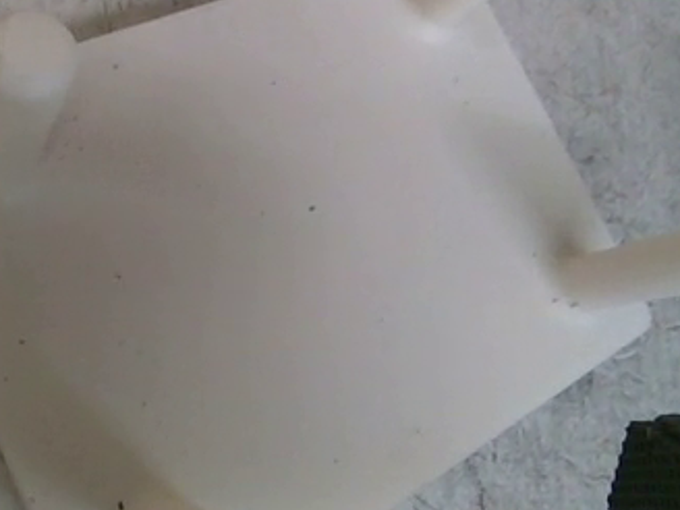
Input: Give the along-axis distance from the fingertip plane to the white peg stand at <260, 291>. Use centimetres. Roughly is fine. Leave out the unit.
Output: 7
